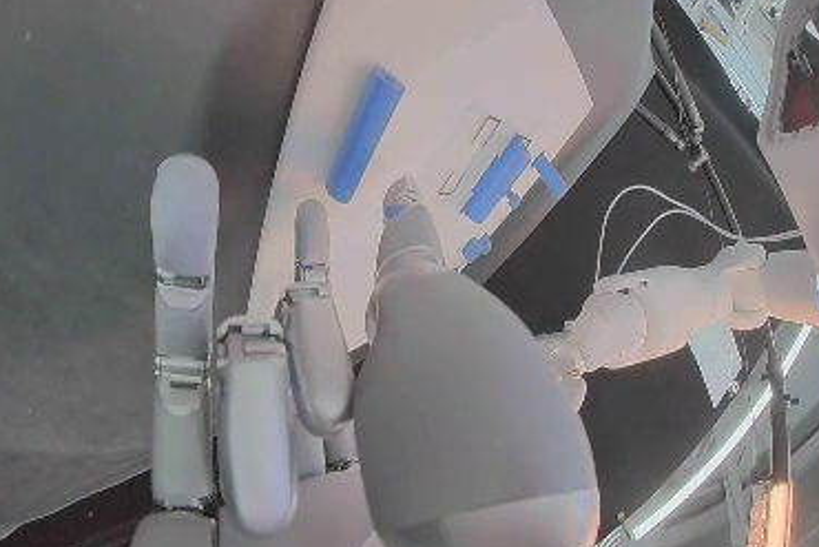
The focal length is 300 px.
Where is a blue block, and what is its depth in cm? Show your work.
Location: (381, 94)
Edges: (336, 197), (390, 76)
Size in the image = √((390 - 336)² + (197 - 76)²) = 133 px
Actual size ≈ 4.8 cm
Depth = focal length · actual size / size in the image = 300 · 4.8 / 133 = 10.8 cm
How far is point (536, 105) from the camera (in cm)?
20.4
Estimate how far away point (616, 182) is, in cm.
61.8
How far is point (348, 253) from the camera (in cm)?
20.6
